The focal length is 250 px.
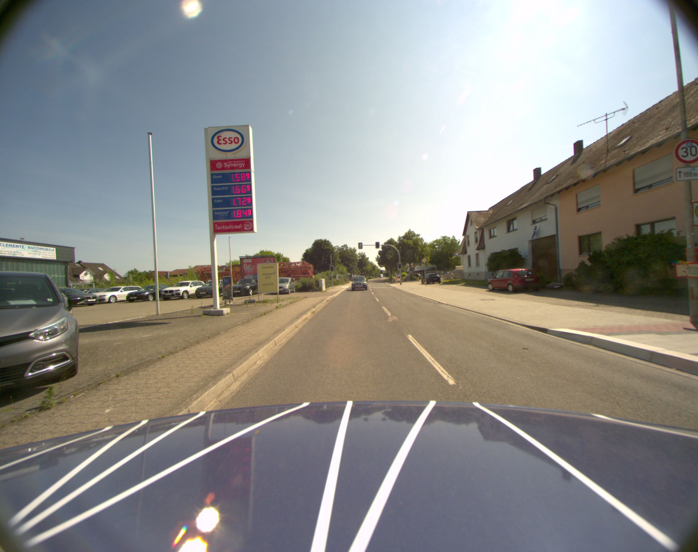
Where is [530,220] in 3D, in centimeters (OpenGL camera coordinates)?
(1579, 509, -2155)

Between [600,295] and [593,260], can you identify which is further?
[593,260]

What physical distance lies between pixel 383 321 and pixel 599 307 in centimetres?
832

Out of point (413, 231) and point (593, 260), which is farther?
point (413, 231)

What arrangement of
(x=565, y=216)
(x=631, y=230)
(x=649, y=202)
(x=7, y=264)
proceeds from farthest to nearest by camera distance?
(x=7, y=264), (x=565, y=216), (x=631, y=230), (x=649, y=202)

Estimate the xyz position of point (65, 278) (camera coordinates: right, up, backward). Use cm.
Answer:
(-2637, 2, -2270)

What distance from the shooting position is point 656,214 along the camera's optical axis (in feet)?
38.0

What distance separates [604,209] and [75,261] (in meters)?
42.1

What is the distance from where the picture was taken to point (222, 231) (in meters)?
9.32

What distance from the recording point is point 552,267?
1952 centimetres

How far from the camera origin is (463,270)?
4075cm

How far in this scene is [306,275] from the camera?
109ft

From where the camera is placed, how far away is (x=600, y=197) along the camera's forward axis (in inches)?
571

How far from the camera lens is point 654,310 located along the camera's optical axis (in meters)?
8.06

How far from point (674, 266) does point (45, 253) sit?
4025 centimetres

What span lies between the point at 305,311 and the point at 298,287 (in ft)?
55.2

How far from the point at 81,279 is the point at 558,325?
111 m

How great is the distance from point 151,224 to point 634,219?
2246 cm

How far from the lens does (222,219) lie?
30.6 feet

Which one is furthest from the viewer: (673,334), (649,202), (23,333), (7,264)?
(7,264)

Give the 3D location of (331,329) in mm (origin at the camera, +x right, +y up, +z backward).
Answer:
(-623, -1636, -7871)

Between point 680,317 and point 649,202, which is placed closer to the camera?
point 680,317

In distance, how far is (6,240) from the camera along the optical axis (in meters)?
18.3
